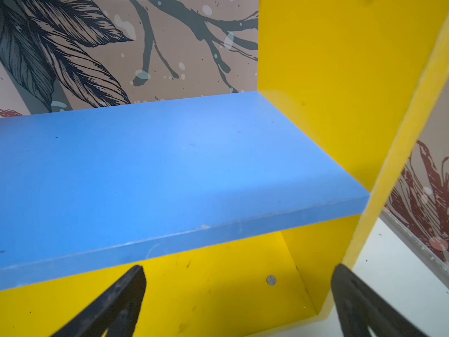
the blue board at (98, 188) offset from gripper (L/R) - 7.8 centimeters left
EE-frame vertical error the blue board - 2.9 centimeters up
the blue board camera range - 10.6 centimeters
